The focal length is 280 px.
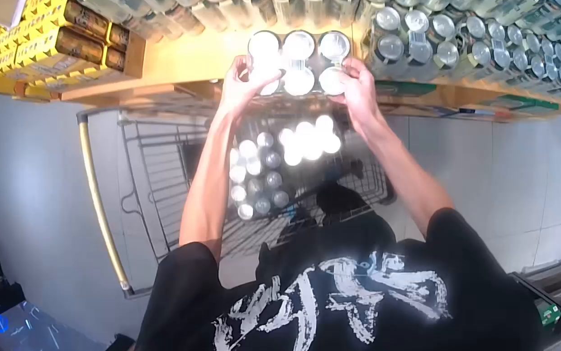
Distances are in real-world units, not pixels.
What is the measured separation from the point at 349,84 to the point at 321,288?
1.036ft

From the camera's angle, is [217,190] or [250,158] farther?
[250,158]

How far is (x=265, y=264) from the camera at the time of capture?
2.018 ft

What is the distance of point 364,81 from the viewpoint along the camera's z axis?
1.398 ft

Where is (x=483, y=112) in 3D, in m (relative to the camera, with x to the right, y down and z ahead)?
(0.931, -0.275, 1.000)

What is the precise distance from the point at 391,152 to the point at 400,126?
1049 mm

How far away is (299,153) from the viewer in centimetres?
86.4

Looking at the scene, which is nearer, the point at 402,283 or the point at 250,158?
the point at 402,283

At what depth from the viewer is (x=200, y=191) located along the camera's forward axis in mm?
436

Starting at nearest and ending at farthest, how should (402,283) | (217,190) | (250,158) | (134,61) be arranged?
(402,283) < (217,190) < (134,61) < (250,158)

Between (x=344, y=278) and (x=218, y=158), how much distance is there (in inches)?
10.83

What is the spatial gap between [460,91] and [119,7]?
1125mm

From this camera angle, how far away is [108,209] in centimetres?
153.9

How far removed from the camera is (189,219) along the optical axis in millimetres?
430

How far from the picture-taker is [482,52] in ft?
1.460

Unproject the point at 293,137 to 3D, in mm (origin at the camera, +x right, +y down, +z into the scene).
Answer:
(40, -121, 871)

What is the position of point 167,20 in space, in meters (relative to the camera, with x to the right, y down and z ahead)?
(-0.278, -0.367, 0.555)

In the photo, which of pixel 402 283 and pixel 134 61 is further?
pixel 134 61

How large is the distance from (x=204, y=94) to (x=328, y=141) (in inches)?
16.51

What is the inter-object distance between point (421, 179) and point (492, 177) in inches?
58.59

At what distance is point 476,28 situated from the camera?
43.6 centimetres

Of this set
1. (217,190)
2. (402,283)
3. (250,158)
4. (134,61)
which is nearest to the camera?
(402,283)

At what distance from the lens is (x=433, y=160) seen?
1.500 m
